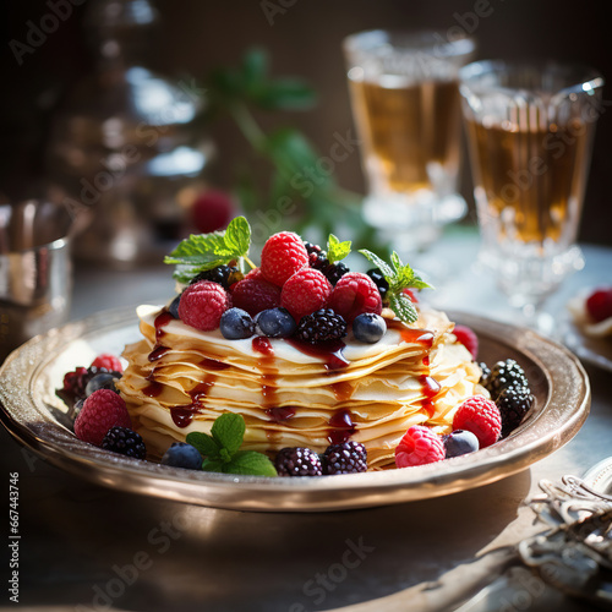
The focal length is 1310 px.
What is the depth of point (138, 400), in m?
0.55
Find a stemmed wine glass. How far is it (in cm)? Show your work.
Position in the image: (530, 171)
Edge pixels: (528, 64), (533, 326)
Size in pixels = sqrt((533 - 528)**2 + (326 - 64)**2) = 262 px
Real size ~ 13.9 cm
Distance from the camera = focal length * real size / size in pixels = 1310 * 13.9 / 262 = 69.5 cm
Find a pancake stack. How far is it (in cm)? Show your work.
Position in the image: (295, 384)
Edge pixels: (119, 384), (481, 389)
Size in pixels = sqrt((481 - 119)**2 + (389 - 384)**2) = 362 px
Real size ~ 14.6 cm
Distance from the camera = focal length * real size / size in pixels = 1310 * 14.6 / 362 = 52.8 cm
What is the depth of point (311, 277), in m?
0.53
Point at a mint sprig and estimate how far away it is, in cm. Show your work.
Position in the image: (229, 448)
Edge pixels: (195, 431), (276, 475)
Size in pixels = sqrt((276 - 195)**2 + (475 - 431)**2) = 92 px
Real size ~ 3.6 cm
Distance from the camera = focal length * real size / size in pixels = 1310 * 3.6 / 92 = 51.3 cm
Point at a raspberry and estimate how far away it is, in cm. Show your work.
Position in the image: (100, 416)
Edge pixels: (77, 437), (121, 398)
Size in pixels = sqrt((121 - 77)**2 + (437 - 398)**2) = 59 px
Real size ~ 2.4 cm
Distance from the camera = focal length * real size / size in pixels = 1310 * 2.4 / 59 = 53.3 cm
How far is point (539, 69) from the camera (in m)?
0.72
